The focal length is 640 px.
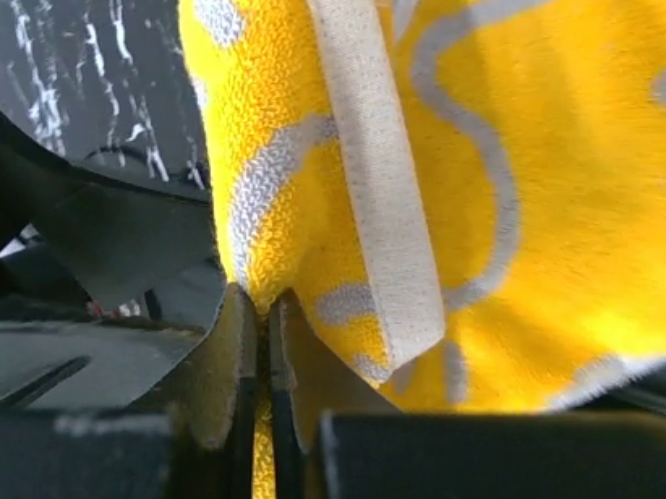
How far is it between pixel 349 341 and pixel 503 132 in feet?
0.235

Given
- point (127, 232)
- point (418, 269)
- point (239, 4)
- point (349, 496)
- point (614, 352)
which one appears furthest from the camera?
point (127, 232)

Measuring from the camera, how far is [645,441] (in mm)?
36

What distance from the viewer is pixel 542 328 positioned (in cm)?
18.8

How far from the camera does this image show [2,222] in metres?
0.233

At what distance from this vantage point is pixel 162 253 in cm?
24.5

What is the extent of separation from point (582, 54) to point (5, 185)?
0.669 feet

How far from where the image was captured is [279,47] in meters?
0.129

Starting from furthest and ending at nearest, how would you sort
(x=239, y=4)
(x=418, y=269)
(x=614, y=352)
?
(x=614, y=352), (x=418, y=269), (x=239, y=4)

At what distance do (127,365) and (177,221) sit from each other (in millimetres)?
82

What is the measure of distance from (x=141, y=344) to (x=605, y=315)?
0.122 metres

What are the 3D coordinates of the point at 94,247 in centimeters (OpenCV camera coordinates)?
(-9.5, -0.1, 24.4)

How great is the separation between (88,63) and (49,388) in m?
0.243

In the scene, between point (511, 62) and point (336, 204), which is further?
point (511, 62)

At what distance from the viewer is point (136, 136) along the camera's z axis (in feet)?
1.114

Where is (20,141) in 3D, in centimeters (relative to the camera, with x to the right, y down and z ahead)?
(-12.5, -4.3, 24.1)

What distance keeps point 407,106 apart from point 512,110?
0.032m

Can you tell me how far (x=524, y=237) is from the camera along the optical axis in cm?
18.1

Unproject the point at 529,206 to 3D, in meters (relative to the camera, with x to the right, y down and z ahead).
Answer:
(0.053, -0.012, 0.177)

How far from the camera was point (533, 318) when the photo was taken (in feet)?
0.618

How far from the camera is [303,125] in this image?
0.132 m

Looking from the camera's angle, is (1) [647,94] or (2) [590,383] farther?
(2) [590,383]

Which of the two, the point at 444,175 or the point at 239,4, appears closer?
the point at 239,4
